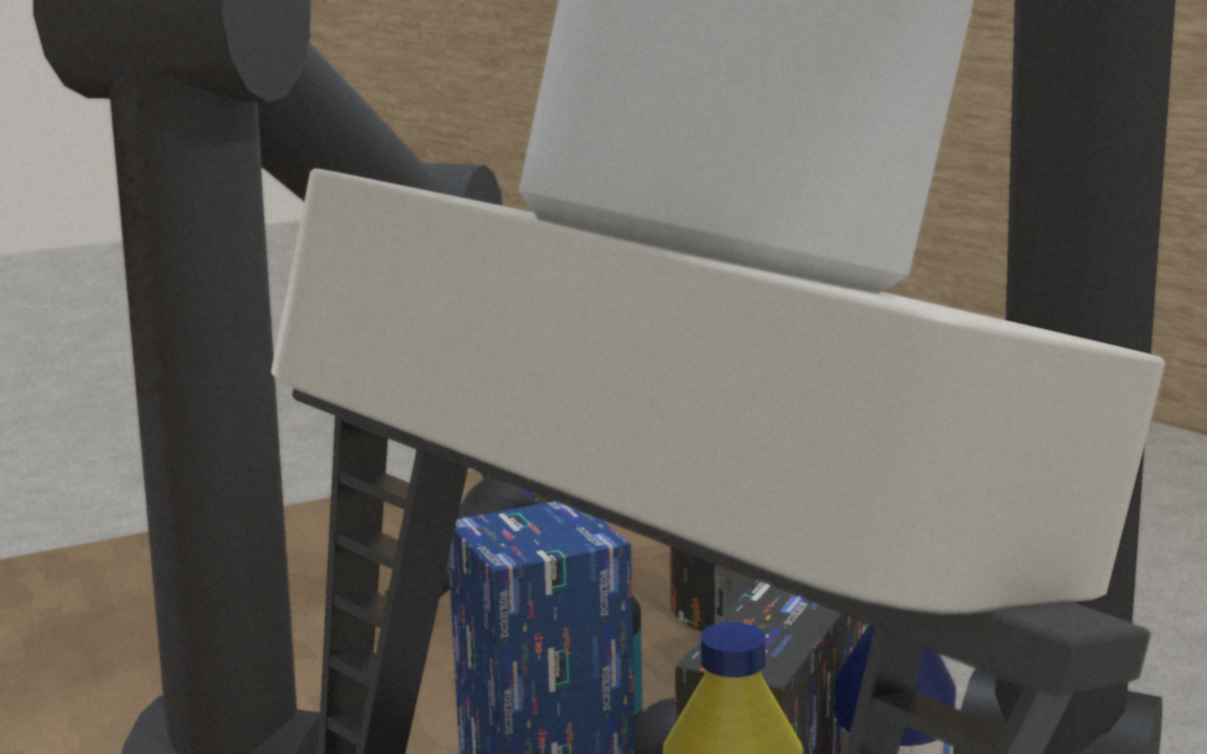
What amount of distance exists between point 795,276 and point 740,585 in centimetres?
83.2

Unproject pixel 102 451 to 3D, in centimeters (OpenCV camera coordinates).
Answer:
(-103.1, 15.4, 332.5)

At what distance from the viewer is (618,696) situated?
2.757ft

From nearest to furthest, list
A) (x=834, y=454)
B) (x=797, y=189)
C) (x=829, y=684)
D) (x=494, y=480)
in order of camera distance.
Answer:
(x=834, y=454), (x=797, y=189), (x=829, y=684), (x=494, y=480)

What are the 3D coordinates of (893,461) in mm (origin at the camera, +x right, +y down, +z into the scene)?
(27, 8, 153)

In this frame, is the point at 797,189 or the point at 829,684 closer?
the point at 797,189

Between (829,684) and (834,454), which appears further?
(829,684)

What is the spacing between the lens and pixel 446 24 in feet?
16.48

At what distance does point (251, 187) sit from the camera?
69.9 centimetres

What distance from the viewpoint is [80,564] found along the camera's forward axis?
4.302 ft

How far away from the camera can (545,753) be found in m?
0.83

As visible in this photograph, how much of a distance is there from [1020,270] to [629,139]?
410 mm

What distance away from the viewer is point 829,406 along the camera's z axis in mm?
156

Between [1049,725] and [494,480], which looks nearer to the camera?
[1049,725]

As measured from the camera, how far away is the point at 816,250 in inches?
7.06

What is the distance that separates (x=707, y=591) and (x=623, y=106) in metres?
0.99

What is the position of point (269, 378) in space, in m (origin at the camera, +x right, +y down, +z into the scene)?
(-0.150, 0.001, 0.726)

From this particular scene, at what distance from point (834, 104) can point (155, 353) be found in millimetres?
569

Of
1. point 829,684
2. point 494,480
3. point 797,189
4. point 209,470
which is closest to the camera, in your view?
point 797,189

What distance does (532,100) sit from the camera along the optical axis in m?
4.77

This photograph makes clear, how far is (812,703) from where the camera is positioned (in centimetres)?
83.5

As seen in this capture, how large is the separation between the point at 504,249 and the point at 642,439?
3.0 centimetres

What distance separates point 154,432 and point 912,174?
22.79 inches
